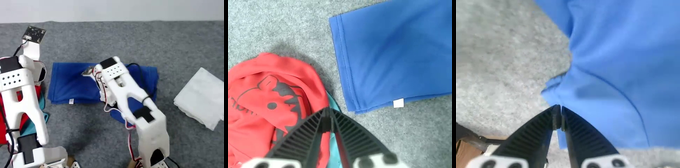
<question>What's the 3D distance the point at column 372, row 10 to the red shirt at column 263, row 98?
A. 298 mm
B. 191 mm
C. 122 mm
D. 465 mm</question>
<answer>B</answer>
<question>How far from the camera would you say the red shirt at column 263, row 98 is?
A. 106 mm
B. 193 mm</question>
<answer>B</answer>
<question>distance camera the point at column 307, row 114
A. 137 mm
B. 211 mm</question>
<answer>B</answer>
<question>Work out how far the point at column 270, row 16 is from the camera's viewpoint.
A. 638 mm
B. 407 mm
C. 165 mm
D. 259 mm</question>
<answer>D</answer>
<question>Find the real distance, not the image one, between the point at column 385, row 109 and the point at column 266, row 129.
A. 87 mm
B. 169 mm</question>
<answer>B</answer>
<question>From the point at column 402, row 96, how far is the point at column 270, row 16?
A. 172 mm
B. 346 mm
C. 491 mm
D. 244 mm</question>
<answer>D</answer>
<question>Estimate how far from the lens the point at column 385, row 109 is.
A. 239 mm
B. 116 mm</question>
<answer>A</answer>
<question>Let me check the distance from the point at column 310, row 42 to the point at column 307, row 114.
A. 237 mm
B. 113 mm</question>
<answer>B</answer>
